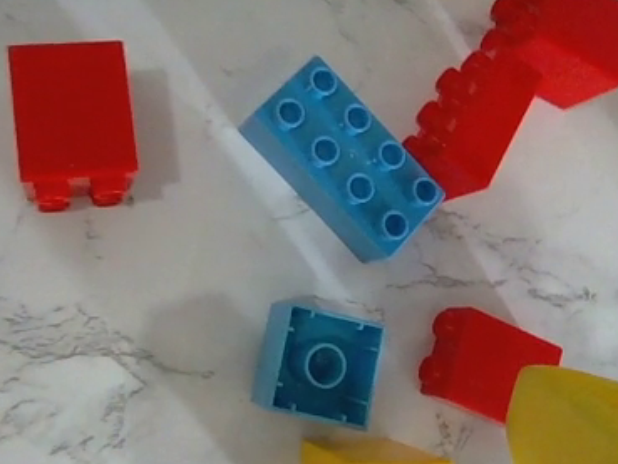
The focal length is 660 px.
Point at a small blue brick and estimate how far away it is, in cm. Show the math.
Position in the image: (317, 364)
Edge pixels: (262, 350), (375, 375)
Span in pixels = √((375 − 262)² + (375 − 350)²) = 116 px
Actual span ≈ 3.5 cm
Distance = focal length × actual span ÷ span in pixels = 660 × 3.5 ÷ 116 = 19.9 cm
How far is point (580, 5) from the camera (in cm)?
22.9
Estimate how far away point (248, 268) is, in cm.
21.6
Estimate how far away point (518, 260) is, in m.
0.24
